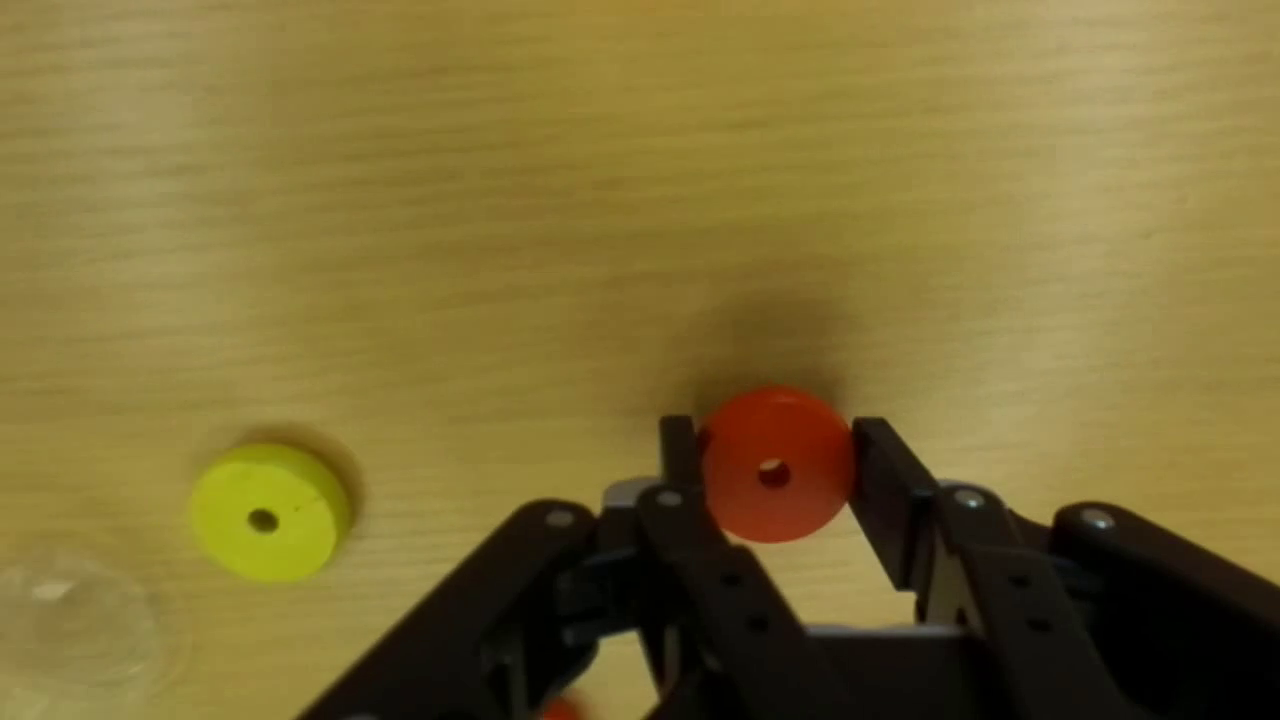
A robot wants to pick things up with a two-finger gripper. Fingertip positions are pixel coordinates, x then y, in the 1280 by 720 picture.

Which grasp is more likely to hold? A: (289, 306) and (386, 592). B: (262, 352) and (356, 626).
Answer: B

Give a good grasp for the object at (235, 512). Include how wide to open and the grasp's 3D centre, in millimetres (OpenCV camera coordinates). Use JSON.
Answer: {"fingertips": [[175, 437], [378, 566]], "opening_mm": 59, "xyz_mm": [-93, 36, 189]}

